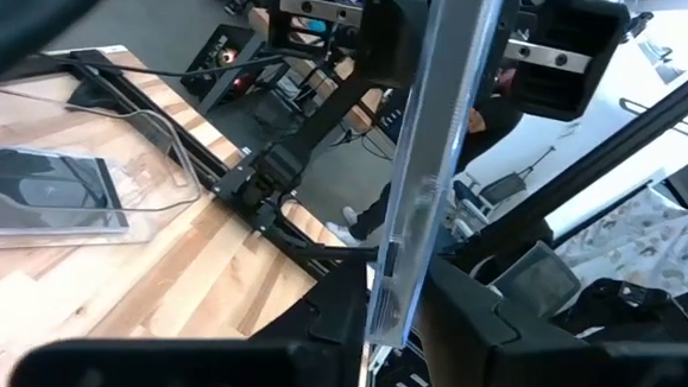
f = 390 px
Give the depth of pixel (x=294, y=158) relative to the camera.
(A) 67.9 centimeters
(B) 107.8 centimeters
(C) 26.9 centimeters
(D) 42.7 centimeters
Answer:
A
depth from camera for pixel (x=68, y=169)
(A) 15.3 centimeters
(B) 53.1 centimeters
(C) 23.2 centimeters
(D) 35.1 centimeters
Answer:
B
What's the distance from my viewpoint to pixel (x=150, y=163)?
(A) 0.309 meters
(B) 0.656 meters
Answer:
B
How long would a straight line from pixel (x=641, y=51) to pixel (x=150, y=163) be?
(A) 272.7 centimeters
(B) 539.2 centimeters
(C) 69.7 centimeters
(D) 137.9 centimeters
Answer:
B
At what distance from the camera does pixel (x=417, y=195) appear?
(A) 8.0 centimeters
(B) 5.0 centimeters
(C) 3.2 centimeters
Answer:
A
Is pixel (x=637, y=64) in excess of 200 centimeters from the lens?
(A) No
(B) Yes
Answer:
B
